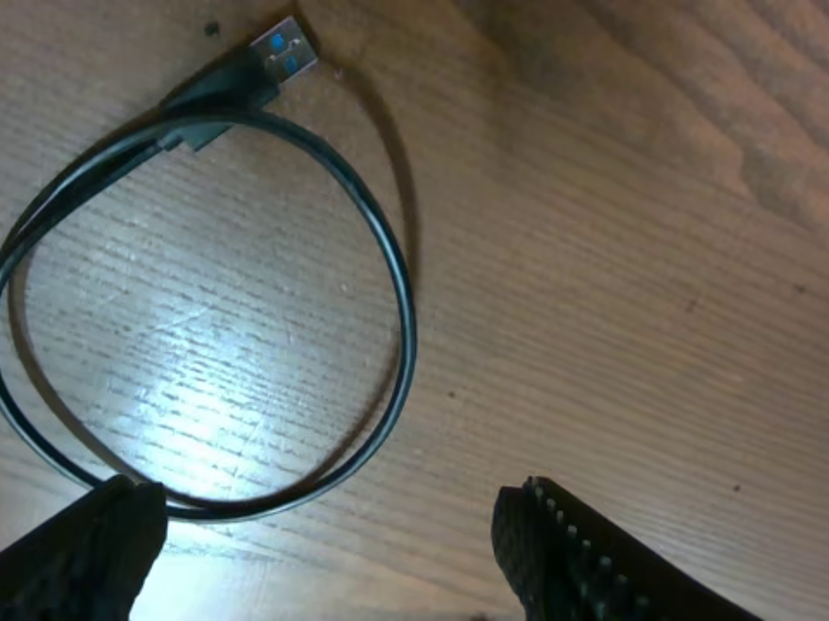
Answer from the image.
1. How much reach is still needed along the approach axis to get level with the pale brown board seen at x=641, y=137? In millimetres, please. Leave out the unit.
96
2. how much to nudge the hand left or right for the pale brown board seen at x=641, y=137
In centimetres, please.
9.0 right
